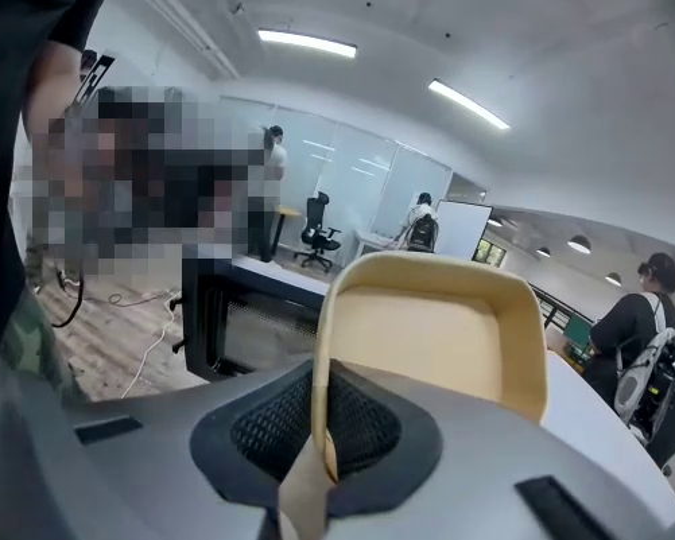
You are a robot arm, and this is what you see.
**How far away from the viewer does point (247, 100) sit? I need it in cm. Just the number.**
277

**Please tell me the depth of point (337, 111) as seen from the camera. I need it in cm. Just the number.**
295

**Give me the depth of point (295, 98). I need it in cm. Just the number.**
283

